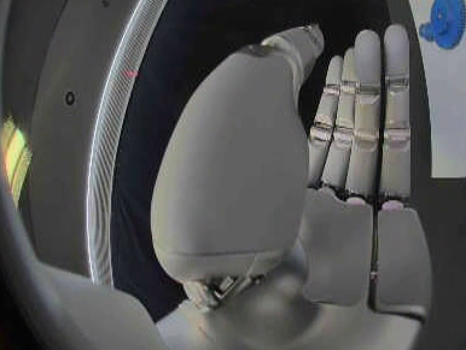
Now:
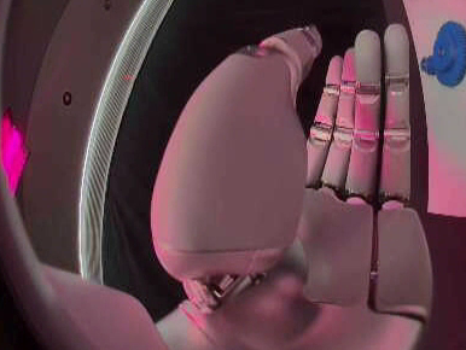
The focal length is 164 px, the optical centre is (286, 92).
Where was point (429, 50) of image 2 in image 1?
[426, 16]
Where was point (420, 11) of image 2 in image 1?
out of view
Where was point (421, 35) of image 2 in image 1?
[419, 3]
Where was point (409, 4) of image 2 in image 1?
out of view
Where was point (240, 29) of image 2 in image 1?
[240, 15]
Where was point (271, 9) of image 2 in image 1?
out of view
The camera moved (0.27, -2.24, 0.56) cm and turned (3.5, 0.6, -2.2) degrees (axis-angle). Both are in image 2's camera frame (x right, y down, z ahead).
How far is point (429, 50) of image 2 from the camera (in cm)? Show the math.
Match in image 1: (426, 16)
Lens distortion: too large to triangulate
Estimated depth ≈ 20.1 cm
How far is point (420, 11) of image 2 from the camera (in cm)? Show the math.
Match in image 1: out of view, so can't triangulate
Estimated depth ≈ 22.2 cm
